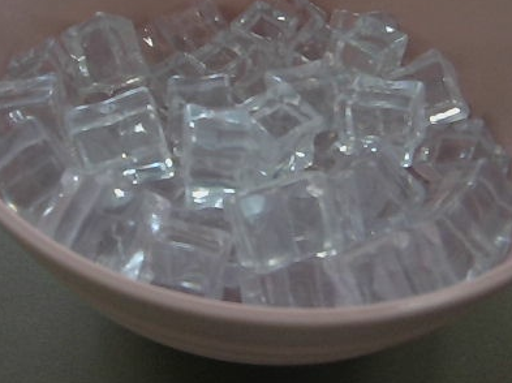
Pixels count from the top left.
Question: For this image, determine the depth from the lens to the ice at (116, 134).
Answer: 18.7 centimetres

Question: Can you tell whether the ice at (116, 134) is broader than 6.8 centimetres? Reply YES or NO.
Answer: NO

